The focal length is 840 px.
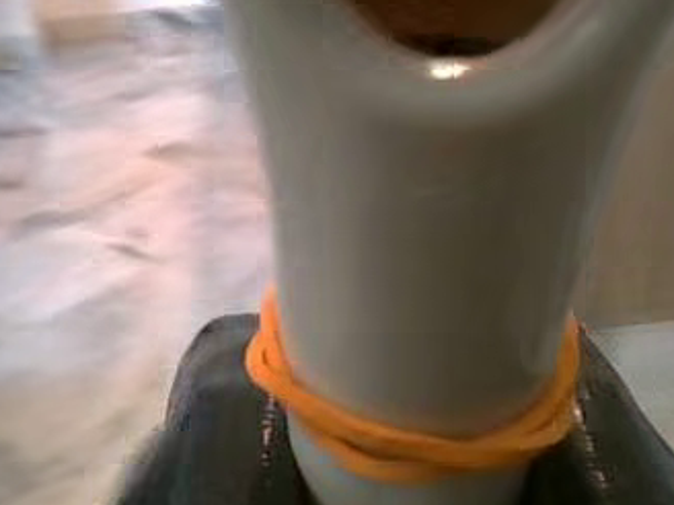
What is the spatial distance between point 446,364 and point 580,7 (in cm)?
2.7

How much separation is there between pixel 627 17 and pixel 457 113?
14 millimetres

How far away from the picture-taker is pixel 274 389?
0.213 feet

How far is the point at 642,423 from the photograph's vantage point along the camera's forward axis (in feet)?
0.232

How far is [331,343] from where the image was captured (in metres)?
0.058

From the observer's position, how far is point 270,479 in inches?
2.55

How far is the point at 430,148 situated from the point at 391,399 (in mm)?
18

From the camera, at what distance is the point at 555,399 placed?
0.064 metres

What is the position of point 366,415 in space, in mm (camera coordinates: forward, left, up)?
(60, -2, -12)

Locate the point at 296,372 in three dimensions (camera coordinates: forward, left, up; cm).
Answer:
(6.3, 0.3, -0.9)

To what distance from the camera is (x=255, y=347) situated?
6.8 cm

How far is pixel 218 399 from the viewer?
71mm

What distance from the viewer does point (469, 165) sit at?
6.1 centimetres

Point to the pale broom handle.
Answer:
[422,278]
